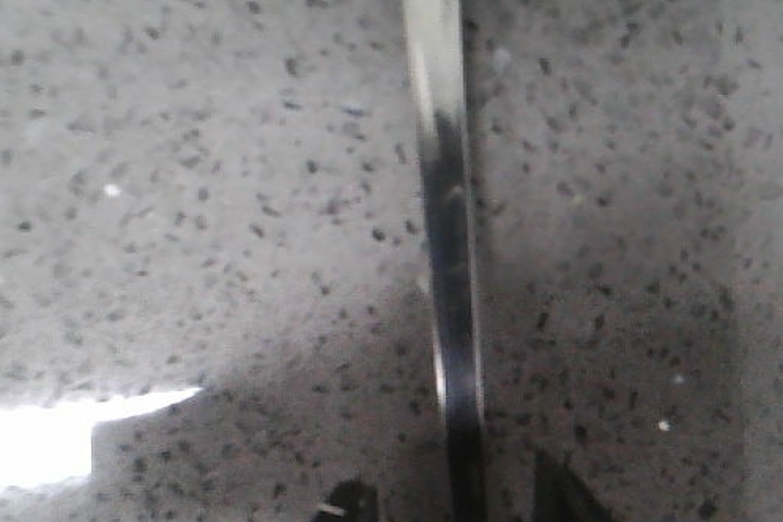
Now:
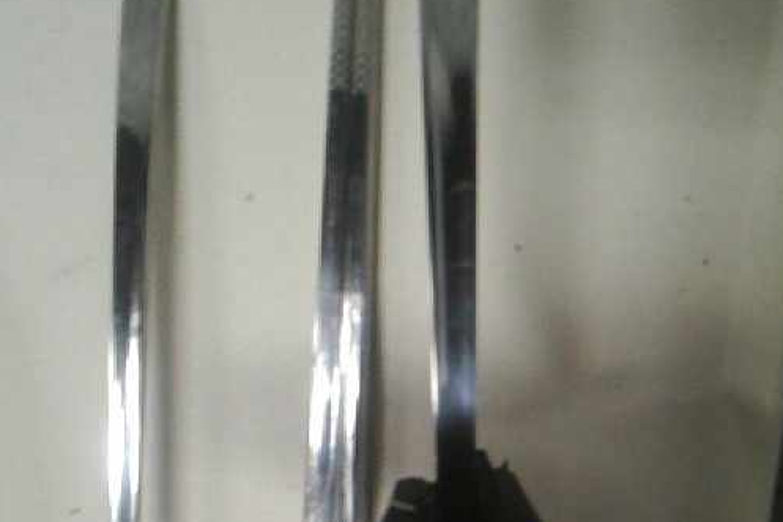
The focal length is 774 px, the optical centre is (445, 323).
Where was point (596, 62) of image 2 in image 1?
out of view
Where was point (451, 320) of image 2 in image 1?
moved
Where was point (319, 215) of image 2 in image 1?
out of view
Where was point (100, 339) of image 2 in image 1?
out of view
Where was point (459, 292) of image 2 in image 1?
moved
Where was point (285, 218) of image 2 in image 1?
out of view
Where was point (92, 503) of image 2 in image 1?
out of view
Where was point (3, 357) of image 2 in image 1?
out of view
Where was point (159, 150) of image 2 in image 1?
out of view
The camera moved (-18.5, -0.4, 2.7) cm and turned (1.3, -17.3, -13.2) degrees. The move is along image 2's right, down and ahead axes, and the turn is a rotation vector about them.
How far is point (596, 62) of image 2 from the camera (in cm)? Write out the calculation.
Match in image 1: out of view, so can't triangulate
Depth by eye ≈ 13.4 cm
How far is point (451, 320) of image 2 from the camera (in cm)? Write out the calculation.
Match in image 1: it moved, so can't triangulate
Depth by eye ≈ 11.1 cm
